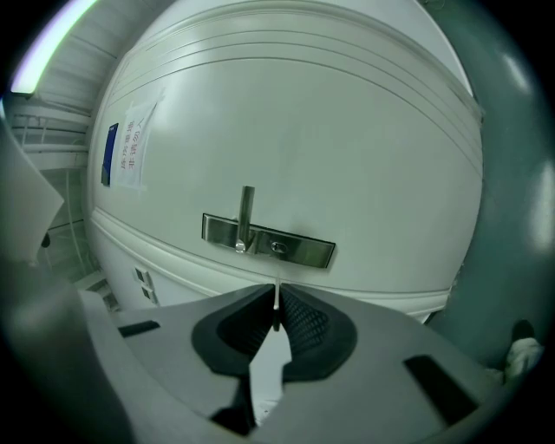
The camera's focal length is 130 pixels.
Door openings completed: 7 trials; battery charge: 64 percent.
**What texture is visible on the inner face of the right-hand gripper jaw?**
The inner face has a raised, grid-like texture.

**What is the depth value of point (249, 112)?**
0.242 meters

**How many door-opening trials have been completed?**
A total of 7 trials have been completed.

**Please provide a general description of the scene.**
A large, pale door with a metal lever handle fills much of the view, and it appears turned on its side. A sheet of paper and a blue sign are mounted near one end of it, and a bright light is visible in the upper left corner. The dark jaws of a gripper appear in the foreground, and a greenish surface lies along the right side.

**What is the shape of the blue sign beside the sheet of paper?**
The blue sign is rectangular.

**How far does the camera sit from point (342, 140)?**
0.240 meters

**What's farther from the viewpoint: point (263, 328) or the plate at (298, 248)?**
The plate at (298, 248)

